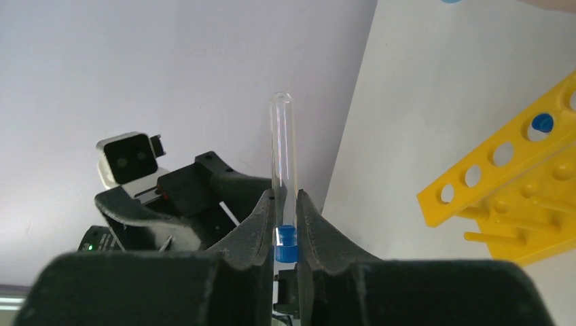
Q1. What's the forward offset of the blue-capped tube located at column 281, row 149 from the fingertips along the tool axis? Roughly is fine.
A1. 1cm.

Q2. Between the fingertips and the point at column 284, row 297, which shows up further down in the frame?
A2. The point at column 284, row 297.

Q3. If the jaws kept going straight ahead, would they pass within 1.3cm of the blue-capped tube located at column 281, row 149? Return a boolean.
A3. False

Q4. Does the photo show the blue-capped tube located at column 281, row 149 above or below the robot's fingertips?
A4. Above.

